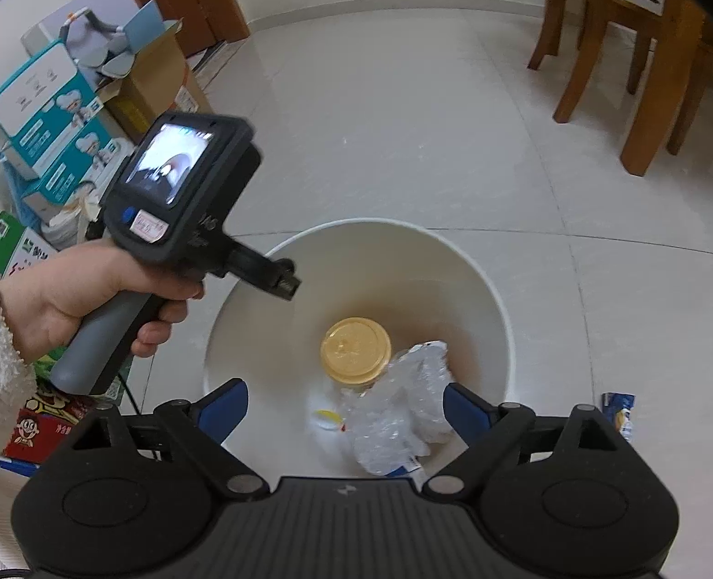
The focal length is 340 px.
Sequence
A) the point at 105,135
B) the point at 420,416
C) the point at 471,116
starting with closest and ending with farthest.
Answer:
the point at 420,416
the point at 105,135
the point at 471,116

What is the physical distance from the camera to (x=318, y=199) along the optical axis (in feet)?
2.219

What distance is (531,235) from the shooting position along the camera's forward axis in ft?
1.887

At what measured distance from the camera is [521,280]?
54.1 centimetres

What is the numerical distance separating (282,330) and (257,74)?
3.599ft

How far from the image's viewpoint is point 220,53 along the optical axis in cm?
122.4

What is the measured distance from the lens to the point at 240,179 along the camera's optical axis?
0.157 metres

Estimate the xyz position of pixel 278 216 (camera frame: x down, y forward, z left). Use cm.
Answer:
(-15.0, 67.2, 15.8)

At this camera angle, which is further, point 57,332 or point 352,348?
point 352,348

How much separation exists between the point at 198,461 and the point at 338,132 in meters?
0.824

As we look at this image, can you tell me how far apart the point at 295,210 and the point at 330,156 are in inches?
6.62

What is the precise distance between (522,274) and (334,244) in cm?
38.4

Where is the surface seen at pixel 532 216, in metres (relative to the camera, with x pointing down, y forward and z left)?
(-0.146, 0.593, -0.347)

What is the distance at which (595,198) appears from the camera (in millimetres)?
593

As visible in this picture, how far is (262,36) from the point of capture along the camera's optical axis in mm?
1228

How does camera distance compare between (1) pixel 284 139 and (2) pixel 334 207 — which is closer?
(2) pixel 334 207

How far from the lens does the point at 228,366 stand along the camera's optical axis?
27.8 cm
